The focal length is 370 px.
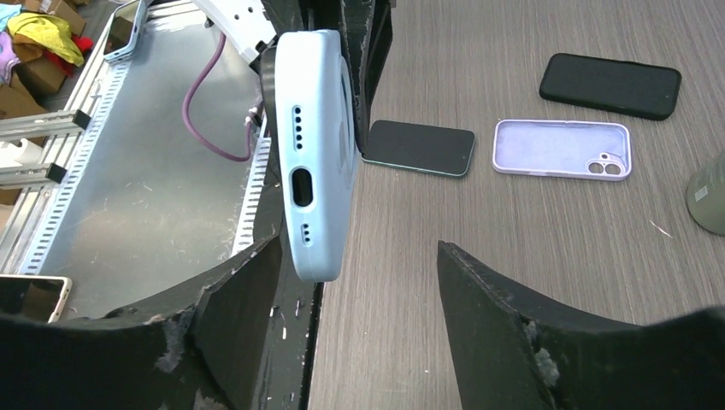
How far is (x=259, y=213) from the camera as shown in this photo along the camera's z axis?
0.52 metres

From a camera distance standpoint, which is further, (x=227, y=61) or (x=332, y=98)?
(x=227, y=61)

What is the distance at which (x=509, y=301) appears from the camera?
0.09 m

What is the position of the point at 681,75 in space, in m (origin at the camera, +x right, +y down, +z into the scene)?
(0.397, -0.164, 0.458)

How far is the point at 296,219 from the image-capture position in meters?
0.10

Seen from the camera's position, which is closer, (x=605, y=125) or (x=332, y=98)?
(x=332, y=98)

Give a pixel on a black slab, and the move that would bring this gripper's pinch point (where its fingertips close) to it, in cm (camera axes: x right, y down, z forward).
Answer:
(610, 85), offset (31.5, -17.0, 31.5)

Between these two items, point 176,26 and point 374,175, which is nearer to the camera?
point 374,175

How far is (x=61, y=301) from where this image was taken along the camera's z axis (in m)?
0.53

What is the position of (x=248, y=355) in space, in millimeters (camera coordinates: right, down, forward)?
(-35, 45, 111)

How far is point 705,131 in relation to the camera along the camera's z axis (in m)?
0.42

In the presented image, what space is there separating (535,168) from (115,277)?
0.60 m

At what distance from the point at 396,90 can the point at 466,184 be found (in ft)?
0.62

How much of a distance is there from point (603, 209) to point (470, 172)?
154 millimetres

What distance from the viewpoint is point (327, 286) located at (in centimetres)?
45.6

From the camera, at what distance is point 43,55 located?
1.94 metres

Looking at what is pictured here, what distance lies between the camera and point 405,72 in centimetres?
56.6

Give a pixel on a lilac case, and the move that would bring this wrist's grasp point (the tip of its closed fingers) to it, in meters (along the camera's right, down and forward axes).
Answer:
[562,149], offset (0.247, -0.086, 0.304)

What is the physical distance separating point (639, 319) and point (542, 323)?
0.39 m
